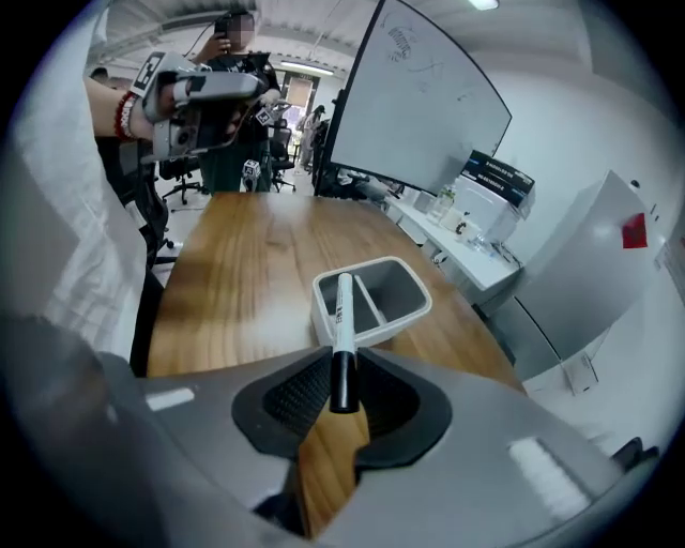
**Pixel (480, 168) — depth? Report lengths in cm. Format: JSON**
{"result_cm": 61}

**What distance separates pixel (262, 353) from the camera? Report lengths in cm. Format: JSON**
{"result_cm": 16}

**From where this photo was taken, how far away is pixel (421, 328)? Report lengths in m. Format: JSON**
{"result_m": 0.26}

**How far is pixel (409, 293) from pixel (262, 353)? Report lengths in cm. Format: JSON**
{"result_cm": 20}

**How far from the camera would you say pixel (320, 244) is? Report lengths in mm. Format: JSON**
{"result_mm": 351}

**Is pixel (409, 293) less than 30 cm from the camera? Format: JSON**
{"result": true}

